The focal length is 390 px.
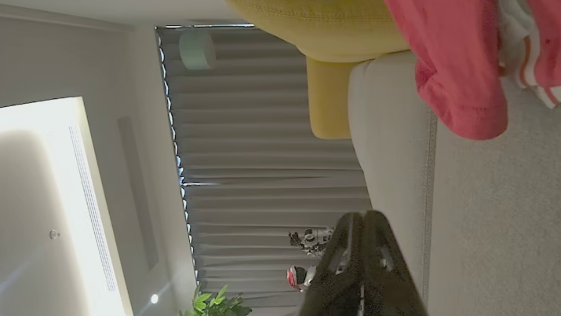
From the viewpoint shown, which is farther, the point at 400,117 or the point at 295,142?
the point at 295,142

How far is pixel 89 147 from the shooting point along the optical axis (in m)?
3.362

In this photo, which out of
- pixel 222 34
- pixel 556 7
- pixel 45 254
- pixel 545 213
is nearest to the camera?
pixel 556 7

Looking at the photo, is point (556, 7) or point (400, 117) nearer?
point (556, 7)

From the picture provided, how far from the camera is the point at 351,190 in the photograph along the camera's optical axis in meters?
4.039

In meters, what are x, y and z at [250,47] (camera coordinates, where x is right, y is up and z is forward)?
(-0.261, 1.037, 3.892)

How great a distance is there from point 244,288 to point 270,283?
30.8 cm

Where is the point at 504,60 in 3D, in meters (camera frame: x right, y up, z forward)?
(0.110, 0.049, 0.179)

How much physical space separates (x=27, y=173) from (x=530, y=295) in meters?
3.222

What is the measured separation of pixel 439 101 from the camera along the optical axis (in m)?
0.232

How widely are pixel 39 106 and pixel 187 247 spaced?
2058 millimetres

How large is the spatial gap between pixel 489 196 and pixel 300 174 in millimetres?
3846

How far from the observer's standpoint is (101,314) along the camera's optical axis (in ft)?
11.689

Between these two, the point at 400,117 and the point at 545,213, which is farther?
the point at 400,117

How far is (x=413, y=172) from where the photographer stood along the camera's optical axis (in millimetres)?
678

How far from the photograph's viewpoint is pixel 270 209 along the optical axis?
4.207 m

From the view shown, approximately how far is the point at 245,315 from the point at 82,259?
1422 millimetres

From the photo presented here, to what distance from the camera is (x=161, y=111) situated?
4.117m

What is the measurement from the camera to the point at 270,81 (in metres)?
3.929

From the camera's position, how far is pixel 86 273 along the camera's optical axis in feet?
11.173

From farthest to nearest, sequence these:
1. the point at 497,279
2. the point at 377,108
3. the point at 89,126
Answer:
the point at 89,126 → the point at 377,108 → the point at 497,279

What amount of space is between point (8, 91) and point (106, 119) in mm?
1030

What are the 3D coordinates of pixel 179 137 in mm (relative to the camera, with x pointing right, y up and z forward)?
(-985, 197, 4177)
